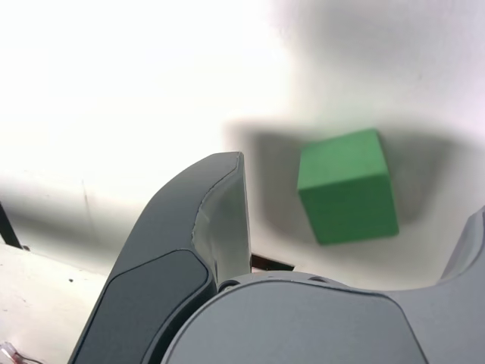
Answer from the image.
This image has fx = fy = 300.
(1) Does a 2 centimeters opening suffice to grasp the solid green matte cube across its width?
A) Yes B) No
Solution: B
(2) Which one is farther, camera-wise: the black strip at pixel <14, 242> or the solid green matte cube?
A) the solid green matte cube B) the black strip
Solution: B
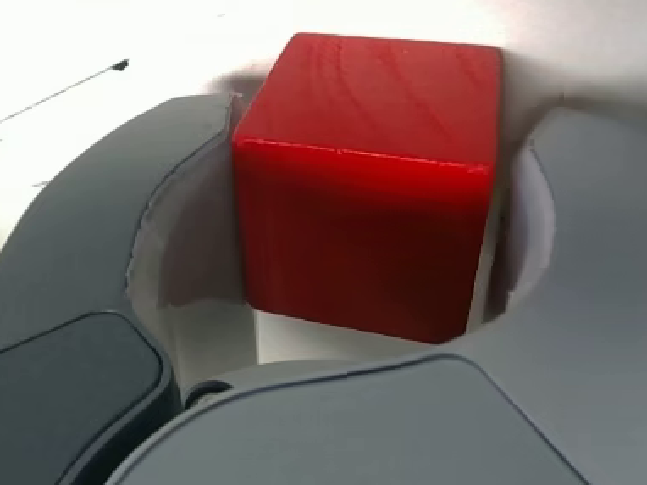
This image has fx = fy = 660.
(3) Does a 2 centimeters opening suffice to grasp the red cube across its width?
A) Yes B) No
Solution: B
